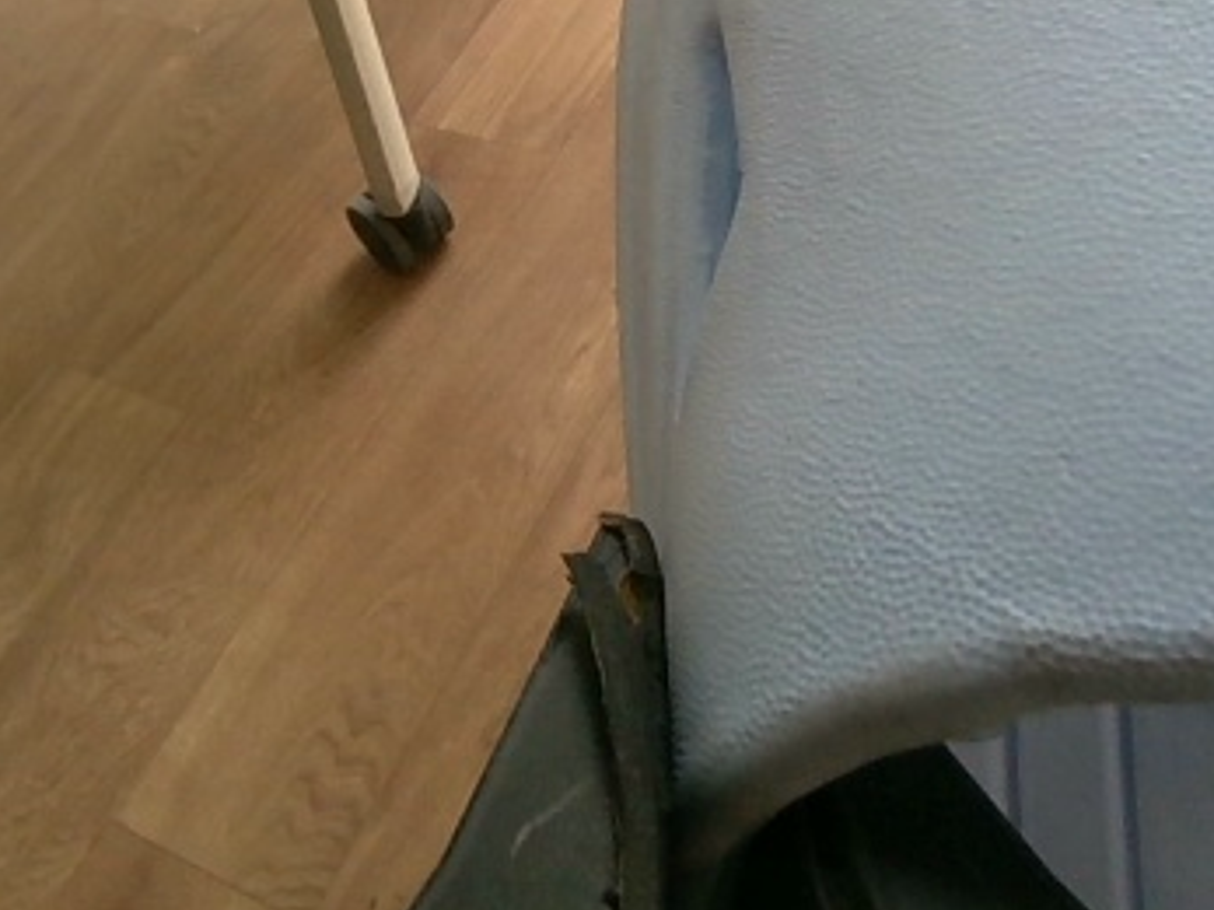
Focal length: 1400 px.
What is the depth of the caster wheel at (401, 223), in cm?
75.6
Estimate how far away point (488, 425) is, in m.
0.689
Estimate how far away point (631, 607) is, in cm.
7.6
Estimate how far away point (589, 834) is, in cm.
6.4
